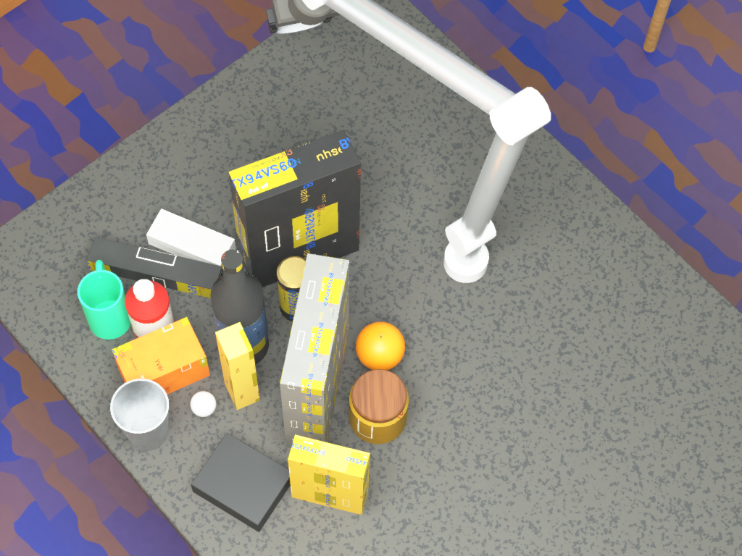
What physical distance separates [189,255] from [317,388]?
448 millimetres

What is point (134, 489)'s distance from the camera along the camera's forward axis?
310.6 cm

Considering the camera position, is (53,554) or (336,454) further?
(53,554)

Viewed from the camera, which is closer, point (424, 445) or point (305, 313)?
point (305, 313)

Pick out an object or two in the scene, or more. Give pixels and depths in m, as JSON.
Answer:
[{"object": "bottle", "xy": [240, 302], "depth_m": 2.205}]

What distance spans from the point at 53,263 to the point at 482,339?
688mm

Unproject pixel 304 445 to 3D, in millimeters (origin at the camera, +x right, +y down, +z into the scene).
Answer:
(-92, 232, 2153)

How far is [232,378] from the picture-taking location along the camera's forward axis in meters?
2.246

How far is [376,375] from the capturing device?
2.281 m

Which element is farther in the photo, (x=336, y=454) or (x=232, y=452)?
(x=232, y=452)

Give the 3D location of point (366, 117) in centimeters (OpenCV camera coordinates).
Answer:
(-0.8, -26.7, 258.6)

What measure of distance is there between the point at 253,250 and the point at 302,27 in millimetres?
446

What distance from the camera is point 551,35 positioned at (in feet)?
11.776

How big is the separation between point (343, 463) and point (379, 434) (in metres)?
0.164

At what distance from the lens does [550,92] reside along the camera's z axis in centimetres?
352.4

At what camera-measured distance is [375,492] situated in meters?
2.309

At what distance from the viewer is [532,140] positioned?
2.573m

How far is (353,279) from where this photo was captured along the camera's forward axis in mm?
2458
